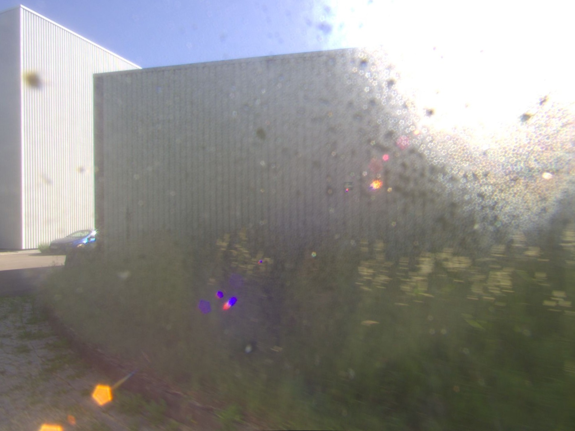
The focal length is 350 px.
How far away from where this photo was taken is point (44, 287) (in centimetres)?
840

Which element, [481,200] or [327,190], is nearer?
[481,200]

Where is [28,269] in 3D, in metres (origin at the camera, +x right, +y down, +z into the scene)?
(-9.10, 1.83, 12.74)

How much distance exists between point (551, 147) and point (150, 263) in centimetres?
702

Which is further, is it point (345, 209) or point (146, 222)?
point (146, 222)

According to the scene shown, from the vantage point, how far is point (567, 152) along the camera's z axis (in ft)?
19.9

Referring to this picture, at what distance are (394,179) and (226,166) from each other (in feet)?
13.4

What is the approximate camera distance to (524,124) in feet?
20.7

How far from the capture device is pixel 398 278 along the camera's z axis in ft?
15.0

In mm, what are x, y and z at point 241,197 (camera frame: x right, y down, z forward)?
(-1115, -414, 8677)

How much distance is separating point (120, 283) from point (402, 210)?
5.33m

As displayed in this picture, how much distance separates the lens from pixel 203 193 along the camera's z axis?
9.12 metres

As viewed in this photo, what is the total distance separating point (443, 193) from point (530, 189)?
4.88ft

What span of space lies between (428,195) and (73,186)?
25.4m

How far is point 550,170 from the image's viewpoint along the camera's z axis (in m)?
6.17

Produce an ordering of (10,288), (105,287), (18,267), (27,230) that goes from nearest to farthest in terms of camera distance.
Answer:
1. (105,287)
2. (10,288)
3. (18,267)
4. (27,230)

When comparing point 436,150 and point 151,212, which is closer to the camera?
point 436,150

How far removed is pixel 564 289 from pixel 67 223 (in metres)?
27.8

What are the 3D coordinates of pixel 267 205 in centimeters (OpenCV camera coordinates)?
(-47, -22, 841)

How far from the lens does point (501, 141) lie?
6.47 meters

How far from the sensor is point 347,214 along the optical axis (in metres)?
7.63

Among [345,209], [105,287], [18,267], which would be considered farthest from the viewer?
[18,267]

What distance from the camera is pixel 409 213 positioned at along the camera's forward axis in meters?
7.13
